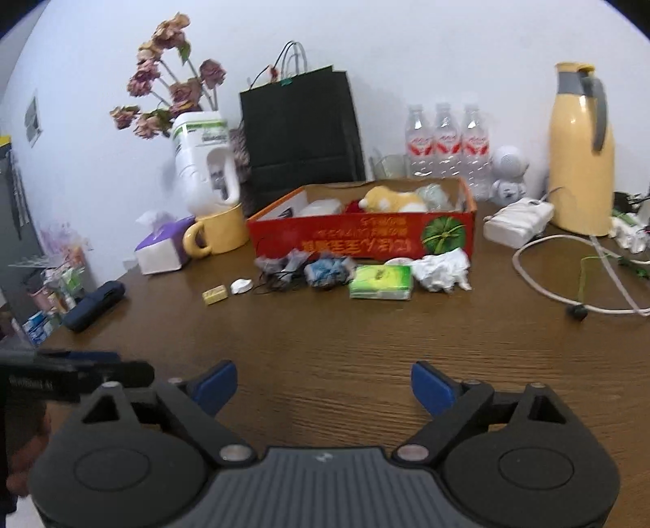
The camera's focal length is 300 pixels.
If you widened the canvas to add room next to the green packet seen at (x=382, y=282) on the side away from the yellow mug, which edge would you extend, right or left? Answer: Right.
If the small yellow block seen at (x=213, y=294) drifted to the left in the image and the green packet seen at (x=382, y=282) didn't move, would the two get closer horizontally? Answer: No.
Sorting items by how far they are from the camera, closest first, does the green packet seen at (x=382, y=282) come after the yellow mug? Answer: No.
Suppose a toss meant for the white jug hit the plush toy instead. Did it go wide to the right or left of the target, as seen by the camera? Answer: Right.
